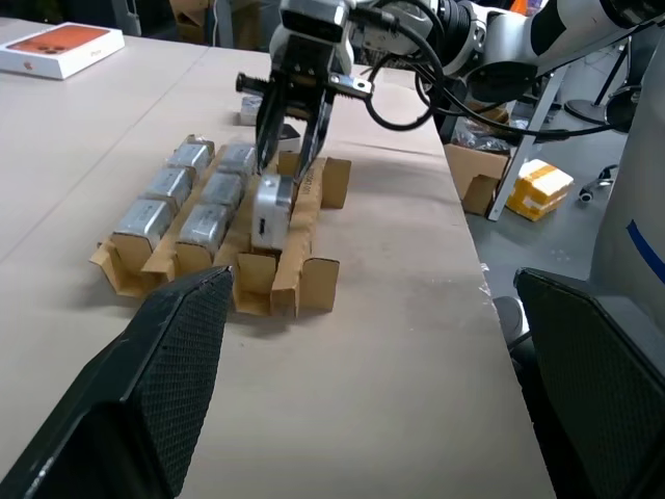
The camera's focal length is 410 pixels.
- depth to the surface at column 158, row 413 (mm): 63
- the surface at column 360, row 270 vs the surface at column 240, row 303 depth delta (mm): 49
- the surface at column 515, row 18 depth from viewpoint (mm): 375
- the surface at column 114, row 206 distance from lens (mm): 372
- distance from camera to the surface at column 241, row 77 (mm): 314
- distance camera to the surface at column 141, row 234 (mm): 277
